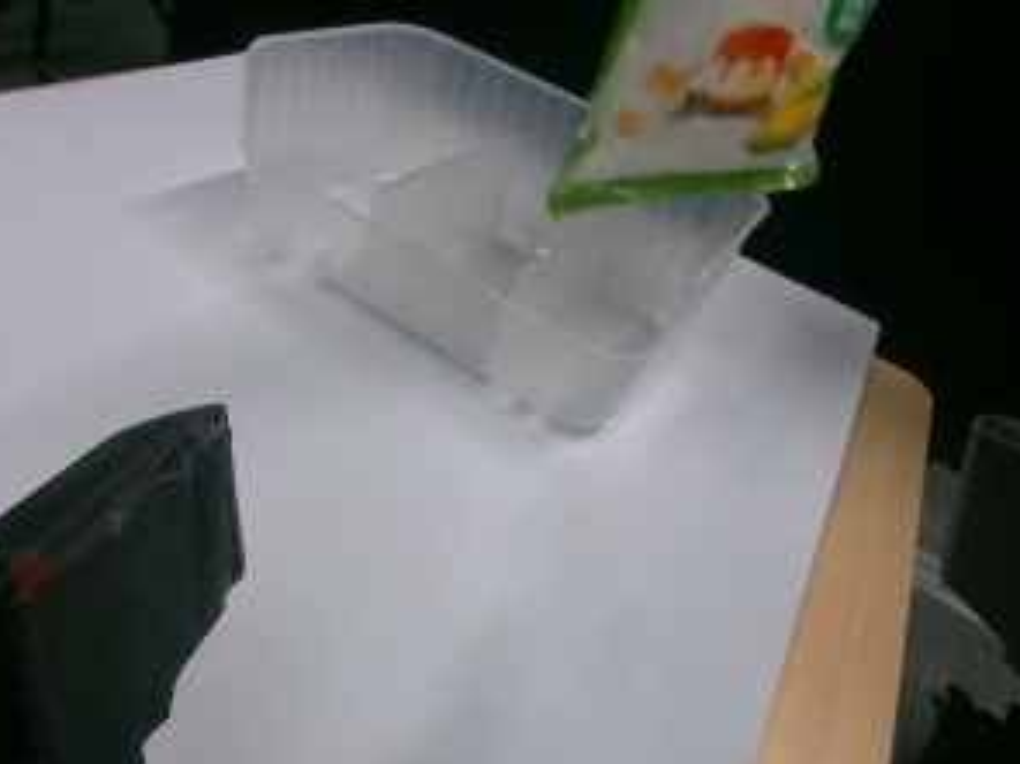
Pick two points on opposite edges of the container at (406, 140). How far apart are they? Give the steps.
Physical size ≈ 23.4 cm
Opposite edges: (248, 91), (684, 324)
Size in the image = √((684 - 248)² + (324 - 91)²) = 494 px
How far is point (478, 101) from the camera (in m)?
0.427
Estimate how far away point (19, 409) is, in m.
0.270
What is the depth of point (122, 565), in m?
0.069
